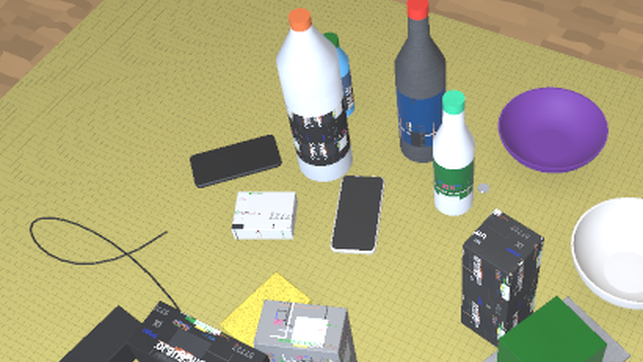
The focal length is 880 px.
Checking the phone @ <236, 160> against the box @ <311, 354>, the one with less depth is the box.
Checking point <326, 320> against point <121, 317>, the one with less depth is point <326, 320>.
Checking point <135, 76> against point <245, 334>, the one with less depth is point <245, 334>.
